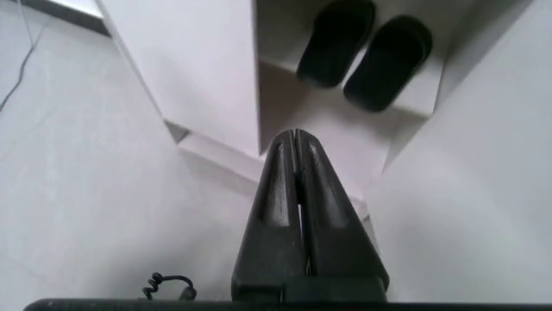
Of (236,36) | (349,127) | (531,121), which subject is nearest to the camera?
(531,121)

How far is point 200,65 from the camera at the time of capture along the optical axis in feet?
1.587

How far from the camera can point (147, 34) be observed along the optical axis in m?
0.475

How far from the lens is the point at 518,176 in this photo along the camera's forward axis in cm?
25.7

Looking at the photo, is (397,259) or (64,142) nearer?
(397,259)

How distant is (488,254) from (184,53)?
0.502 meters

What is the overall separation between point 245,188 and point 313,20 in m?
0.480

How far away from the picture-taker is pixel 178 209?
2.606 ft

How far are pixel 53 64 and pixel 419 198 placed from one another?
1.256 metres

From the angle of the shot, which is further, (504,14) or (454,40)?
(454,40)

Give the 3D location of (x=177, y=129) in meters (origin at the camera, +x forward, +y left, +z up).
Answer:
(0.801, 0.277, 0.069)

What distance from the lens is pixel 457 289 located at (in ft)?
1.131

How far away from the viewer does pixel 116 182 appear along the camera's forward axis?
2.721 feet

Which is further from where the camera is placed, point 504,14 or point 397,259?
point 397,259

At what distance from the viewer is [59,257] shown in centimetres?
75.1

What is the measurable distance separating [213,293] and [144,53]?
577 millimetres

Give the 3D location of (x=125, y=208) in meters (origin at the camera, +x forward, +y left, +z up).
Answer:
(0.798, 0.424, -0.156)

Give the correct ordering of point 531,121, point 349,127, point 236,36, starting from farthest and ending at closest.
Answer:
point 349,127 → point 236,36 → point 531,121

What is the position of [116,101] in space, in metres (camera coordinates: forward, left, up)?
(0.954, 0.538, 0.176)

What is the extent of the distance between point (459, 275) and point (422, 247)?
76 mm

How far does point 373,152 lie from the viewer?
688 millimetres

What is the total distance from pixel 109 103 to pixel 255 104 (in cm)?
69.1

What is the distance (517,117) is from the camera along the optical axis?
25.5cm
